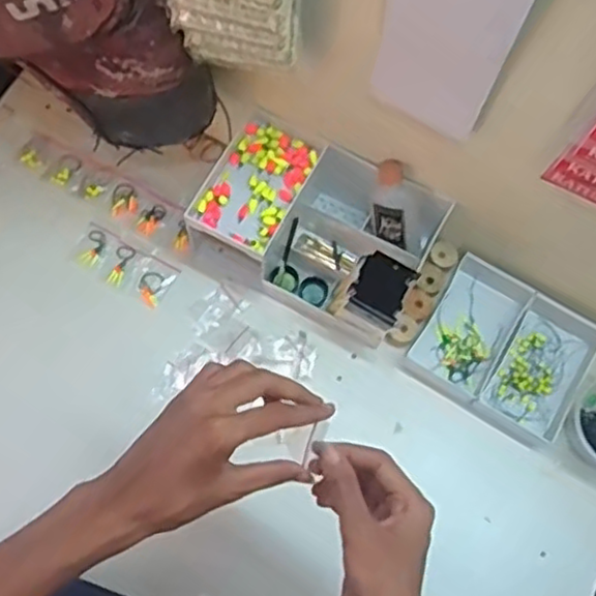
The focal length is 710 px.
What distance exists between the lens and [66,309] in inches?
29.82

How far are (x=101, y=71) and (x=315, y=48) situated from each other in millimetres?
180

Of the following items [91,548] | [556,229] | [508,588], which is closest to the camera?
[91,548]

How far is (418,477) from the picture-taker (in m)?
0.722

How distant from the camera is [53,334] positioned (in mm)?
754

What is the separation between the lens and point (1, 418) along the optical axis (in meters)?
0.729

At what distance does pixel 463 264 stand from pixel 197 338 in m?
0.299

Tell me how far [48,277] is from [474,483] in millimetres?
501

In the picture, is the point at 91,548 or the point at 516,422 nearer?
the point at 91,548

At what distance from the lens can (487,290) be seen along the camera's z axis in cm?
77.4

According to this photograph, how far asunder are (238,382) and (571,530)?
0.419 meters

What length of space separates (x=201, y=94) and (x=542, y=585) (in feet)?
1.864

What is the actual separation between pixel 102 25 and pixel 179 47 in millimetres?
84

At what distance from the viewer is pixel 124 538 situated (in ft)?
1.430

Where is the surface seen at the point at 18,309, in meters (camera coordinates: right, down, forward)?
(-0.303, 0.013, 0.756)

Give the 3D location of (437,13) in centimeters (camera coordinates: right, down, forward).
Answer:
(9.4, -19.3, 49.0)

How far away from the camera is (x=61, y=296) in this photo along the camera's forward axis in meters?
0.761

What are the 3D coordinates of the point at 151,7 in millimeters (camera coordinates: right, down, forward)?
(-110, -218, 533)

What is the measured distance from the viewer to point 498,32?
1.548 feet

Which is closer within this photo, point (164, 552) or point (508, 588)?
point (508, 588)

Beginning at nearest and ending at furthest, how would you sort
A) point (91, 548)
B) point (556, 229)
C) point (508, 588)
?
point (91, 548)
point (508, 588)
point (556, 229)

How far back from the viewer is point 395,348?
74.9 centimetres
